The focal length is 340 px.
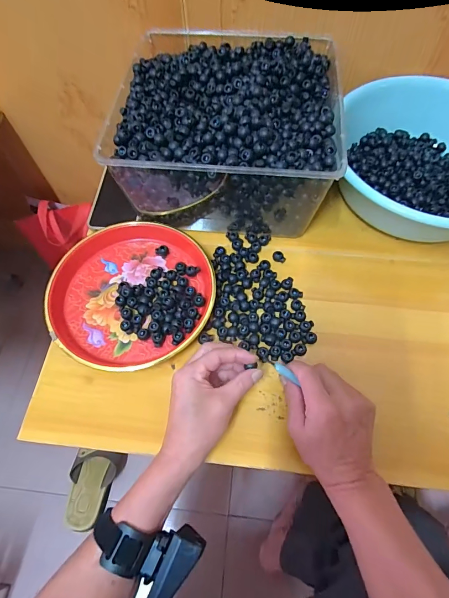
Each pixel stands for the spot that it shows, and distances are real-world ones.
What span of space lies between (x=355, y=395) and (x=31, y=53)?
2.265ft

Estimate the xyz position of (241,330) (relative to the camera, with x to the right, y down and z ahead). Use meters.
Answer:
(0.022, 0.041, 0.442)

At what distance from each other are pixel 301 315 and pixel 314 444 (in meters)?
0.169

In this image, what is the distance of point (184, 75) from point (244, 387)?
1.382 feet

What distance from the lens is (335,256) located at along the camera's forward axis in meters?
0.498

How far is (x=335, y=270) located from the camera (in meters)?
0.495

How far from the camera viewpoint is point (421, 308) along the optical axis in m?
0.460

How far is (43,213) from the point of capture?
0.760 metres

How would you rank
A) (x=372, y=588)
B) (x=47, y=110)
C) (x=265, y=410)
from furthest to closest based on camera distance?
(x=47, y=110), (x=265, y=410), (x=372, y=588)

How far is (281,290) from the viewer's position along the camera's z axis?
0.470 meters

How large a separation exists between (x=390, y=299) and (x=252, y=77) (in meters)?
0.349

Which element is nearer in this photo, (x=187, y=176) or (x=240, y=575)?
(x=187, y=176)

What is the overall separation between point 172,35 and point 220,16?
7.5cm

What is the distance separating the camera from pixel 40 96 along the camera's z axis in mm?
624

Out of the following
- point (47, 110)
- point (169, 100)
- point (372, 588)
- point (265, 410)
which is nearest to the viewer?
point (372, 588)

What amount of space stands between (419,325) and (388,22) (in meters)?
0.411

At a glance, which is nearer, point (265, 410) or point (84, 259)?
point (265, 410)

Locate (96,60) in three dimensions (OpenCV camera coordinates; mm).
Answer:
(-203, -378, 546)

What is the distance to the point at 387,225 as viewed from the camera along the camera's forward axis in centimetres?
51.9

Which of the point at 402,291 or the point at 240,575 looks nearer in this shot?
the point at 402,291

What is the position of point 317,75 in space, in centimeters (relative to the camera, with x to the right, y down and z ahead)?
(12.8, -30.5, 47.2)

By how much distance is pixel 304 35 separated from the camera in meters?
0.486

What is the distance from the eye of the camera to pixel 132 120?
0.425m
